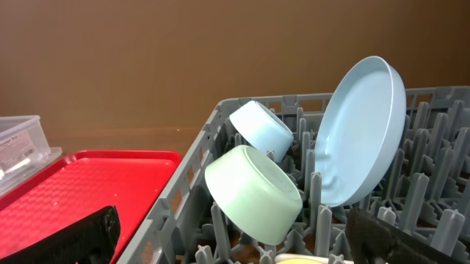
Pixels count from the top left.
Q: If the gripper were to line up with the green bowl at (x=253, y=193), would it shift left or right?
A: right
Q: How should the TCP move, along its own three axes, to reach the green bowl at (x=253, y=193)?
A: right: 0.019 m / down: 0.076 m / forward: 0.108 m
